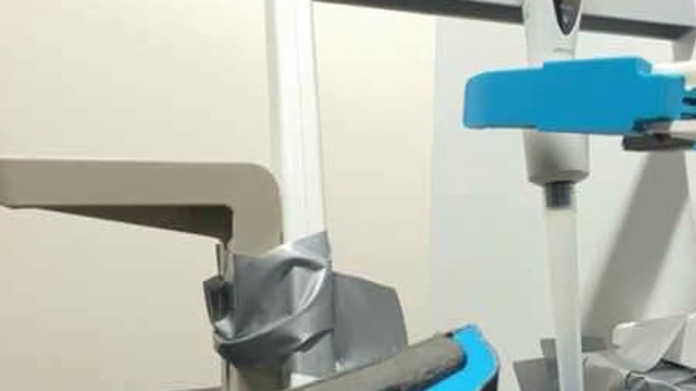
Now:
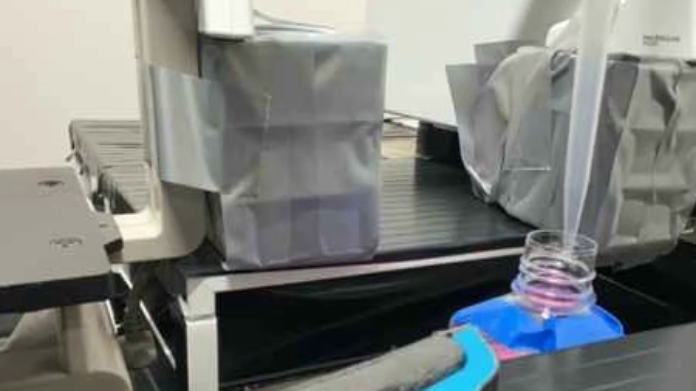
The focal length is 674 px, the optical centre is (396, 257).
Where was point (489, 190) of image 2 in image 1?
out of view
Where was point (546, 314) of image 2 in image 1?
out of view
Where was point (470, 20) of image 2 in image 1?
[532, 308]
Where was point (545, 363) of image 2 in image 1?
out of view
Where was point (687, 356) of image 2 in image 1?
out of view
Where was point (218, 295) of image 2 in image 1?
out of view
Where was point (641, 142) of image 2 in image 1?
out of view
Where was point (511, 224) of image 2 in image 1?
out of view
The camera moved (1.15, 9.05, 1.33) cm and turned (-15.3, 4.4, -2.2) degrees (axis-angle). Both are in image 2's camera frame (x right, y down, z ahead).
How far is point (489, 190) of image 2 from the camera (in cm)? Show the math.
Match in image 1: out of view, so can't triangulate
Depth: about 50.8 cm
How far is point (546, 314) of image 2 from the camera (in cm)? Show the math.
Match in image 1: out of view, so can't triangulate
Depth: about 31.1 cm
